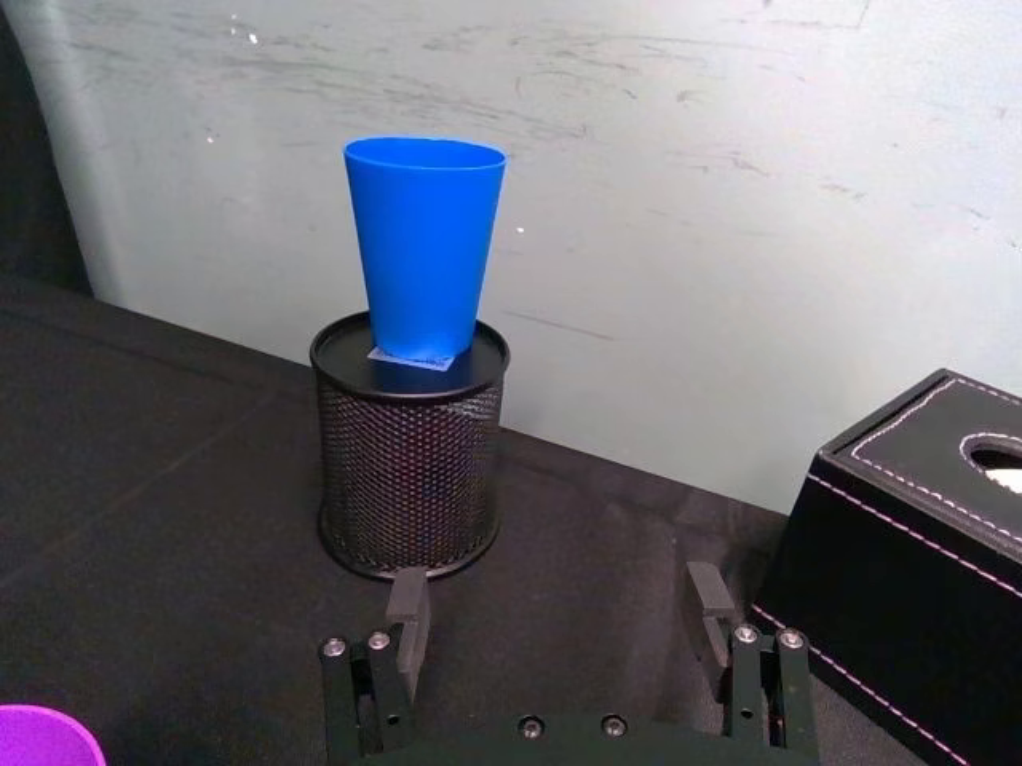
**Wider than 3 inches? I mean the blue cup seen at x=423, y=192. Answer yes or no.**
no

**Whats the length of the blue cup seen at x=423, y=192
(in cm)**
around 9.3 centimetres

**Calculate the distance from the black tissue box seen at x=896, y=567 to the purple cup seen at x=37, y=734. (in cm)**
About 28.7 centimetres, straight-line.

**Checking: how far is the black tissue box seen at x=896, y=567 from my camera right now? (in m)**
0.217 metres or so.

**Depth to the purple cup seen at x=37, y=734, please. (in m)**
It's about 0.196 metres away.

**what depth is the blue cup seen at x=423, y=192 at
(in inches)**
It's about 8.7 inches away.

